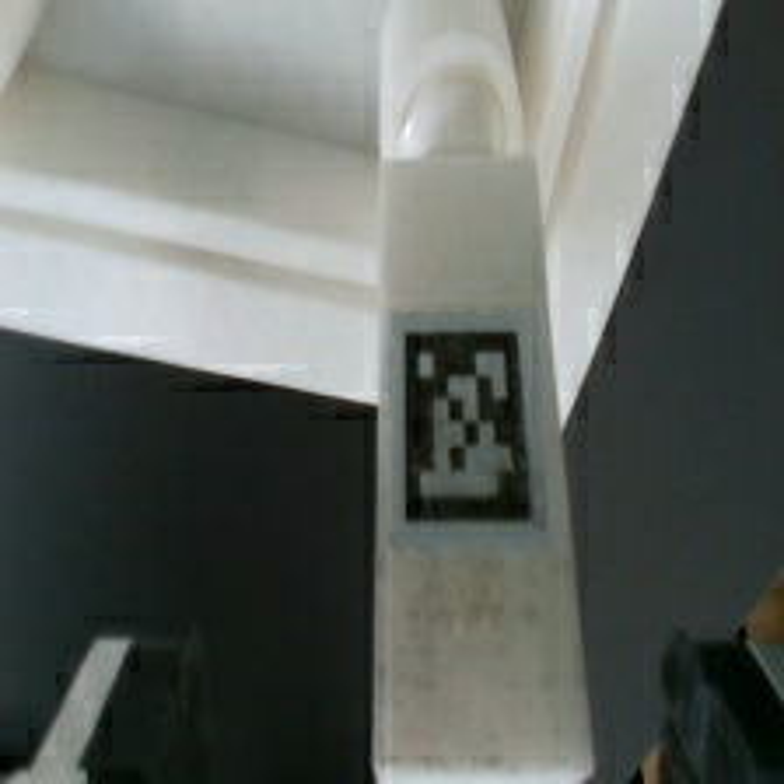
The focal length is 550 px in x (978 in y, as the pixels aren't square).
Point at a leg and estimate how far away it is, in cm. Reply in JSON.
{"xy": [467, 421], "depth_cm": 9.4}
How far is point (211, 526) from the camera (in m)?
0.230
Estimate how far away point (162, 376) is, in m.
0.193
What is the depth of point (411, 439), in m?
0.093
